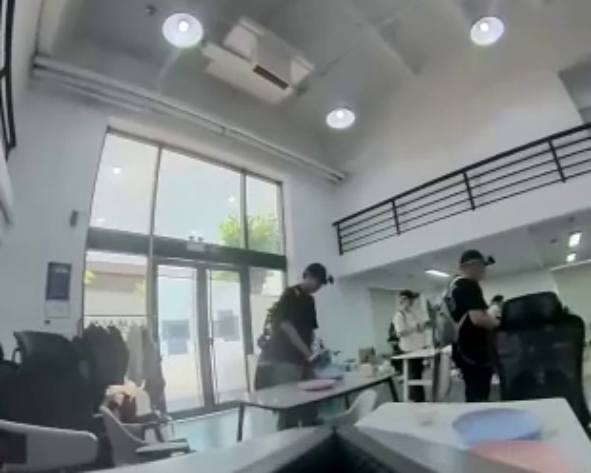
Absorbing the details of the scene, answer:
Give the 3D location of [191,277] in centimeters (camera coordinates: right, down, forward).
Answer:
(-166.2, 61.5, 449.3)

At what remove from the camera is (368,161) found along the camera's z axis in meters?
6.25

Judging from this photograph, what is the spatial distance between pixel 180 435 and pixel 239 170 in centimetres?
465.9

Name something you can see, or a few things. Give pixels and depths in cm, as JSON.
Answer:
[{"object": "pink plate", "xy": [530, 456], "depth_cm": 34.7}, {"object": "blue plate", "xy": [496, 428], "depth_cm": 55.8}]

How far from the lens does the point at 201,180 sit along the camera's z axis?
5.18 m

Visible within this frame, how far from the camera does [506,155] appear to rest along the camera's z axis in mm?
3885

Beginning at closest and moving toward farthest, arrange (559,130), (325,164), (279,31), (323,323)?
1. (559,130)
2. (279,31)
3. (323,323)
4. (325,164)

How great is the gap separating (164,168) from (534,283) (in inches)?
338.66

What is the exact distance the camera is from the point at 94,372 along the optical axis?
9.137ft

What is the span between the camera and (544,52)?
11.487 feet

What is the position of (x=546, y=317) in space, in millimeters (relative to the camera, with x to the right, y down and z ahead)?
(1251, 364, 1076)

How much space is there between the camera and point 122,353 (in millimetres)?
3065

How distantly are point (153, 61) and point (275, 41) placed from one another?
218.7cm

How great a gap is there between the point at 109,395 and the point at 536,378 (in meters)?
4.04

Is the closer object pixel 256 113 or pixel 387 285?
pixel 256 113

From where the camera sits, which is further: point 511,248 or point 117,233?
point 511,248

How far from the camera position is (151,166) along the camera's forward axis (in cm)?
461.9

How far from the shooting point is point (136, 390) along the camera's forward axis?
3.10 metres
